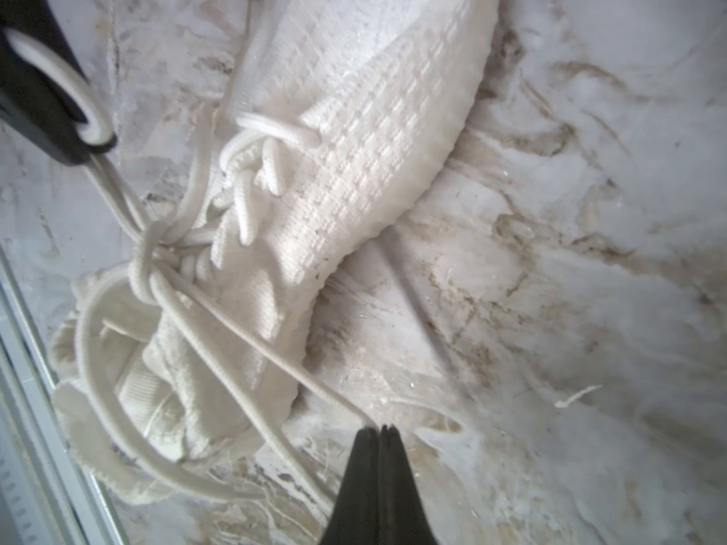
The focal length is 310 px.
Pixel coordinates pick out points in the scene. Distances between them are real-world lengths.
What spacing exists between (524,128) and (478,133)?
1.6cm

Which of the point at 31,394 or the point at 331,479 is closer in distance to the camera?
the point at 331,479

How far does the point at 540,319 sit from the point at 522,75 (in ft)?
0.280

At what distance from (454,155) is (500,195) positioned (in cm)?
2.4

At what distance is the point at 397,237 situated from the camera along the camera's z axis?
5.20 inches

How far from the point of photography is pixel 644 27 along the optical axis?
0.309ft

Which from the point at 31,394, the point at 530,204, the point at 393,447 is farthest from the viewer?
the point at 31,394

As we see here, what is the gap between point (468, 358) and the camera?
126mm

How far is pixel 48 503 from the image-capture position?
0.256 m

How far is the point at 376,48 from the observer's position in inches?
3.71

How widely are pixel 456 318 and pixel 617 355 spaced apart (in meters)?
0.058

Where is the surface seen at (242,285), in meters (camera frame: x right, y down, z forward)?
(-0.038, 0.004, 0.099)

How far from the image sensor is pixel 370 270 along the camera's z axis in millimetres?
138

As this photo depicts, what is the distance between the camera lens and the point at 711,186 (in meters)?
0.092

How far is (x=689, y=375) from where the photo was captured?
0.099 m

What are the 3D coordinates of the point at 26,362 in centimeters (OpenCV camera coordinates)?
(-26.0, 6.5, 25.0)

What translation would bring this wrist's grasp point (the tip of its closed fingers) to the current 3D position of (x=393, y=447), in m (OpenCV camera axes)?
(0.003, -0.006, -0.012)

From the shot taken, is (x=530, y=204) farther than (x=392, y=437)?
Yes

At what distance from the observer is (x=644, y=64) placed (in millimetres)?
95

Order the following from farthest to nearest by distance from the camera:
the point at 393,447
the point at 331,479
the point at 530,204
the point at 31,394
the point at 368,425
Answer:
1. the point at 31,394
2. the point at 331,479
3. the point at 368,425
4. the point at 530,204
5. the point at 393,447

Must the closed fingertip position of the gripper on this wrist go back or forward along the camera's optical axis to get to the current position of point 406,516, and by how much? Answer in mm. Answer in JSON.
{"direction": "back", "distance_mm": 34}

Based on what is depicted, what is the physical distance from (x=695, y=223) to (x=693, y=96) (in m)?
0.038

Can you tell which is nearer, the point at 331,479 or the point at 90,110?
the point at 90,110

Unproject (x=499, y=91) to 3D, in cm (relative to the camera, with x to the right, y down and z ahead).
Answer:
(5.1, -6.3, 11.2)

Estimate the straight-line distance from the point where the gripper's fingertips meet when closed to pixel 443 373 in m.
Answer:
0.047

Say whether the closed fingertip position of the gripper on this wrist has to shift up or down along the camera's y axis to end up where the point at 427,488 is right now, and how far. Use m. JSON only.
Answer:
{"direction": "down", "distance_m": 0.042}

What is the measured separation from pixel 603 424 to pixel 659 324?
4.0 cm
